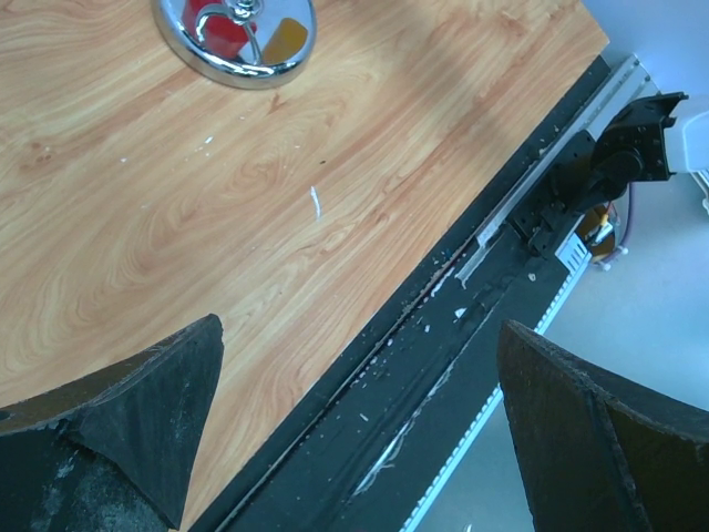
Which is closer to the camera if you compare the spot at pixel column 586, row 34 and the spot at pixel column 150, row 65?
The spot at pixel column 150, row 65 sits closer.
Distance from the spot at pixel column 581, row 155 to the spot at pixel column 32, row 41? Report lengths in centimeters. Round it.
roughly 54 cm
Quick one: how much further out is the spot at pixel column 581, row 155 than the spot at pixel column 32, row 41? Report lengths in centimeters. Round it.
About 18 cm.
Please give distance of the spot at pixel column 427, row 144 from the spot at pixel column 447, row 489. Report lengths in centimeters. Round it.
It's about 34 cm.
